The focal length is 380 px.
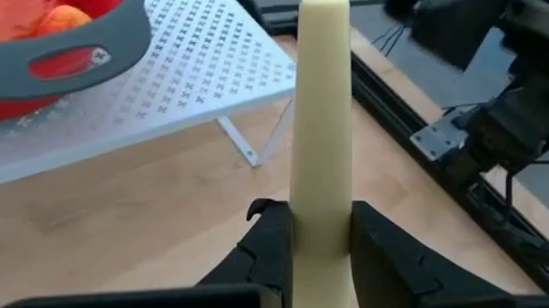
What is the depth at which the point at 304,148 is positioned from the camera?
0.317 ft

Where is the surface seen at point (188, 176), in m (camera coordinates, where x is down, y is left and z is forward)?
(0.024, 0.092, 0.409)

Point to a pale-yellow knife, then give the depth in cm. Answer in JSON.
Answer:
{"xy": [321, 145], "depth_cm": 9.5}

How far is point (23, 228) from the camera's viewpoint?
319mm

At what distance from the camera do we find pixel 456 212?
530mm

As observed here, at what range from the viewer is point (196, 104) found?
0.285m

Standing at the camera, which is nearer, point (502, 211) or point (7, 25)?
point (7, 25)

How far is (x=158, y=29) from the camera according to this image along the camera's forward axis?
1.071 ft

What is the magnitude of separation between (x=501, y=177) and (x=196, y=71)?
0.531 metres

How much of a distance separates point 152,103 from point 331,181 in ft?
0.673

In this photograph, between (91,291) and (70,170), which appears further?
(70,170)

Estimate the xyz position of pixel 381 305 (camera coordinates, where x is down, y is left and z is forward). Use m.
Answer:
(0.030, -0.021, 0.074)

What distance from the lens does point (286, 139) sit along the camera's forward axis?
50.0 centimetres

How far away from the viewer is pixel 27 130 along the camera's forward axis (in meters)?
0.222

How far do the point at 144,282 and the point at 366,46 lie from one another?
60.5 centimetres

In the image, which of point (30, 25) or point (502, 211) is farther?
point (502, 211)

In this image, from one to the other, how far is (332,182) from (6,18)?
0.201 m

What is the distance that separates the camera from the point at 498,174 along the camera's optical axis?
1.965 ft
